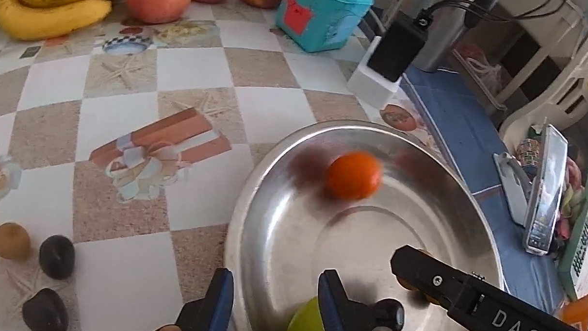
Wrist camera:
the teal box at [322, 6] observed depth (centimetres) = 26
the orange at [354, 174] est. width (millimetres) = 42
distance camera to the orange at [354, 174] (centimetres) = 21
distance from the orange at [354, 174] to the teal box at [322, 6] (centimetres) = 19
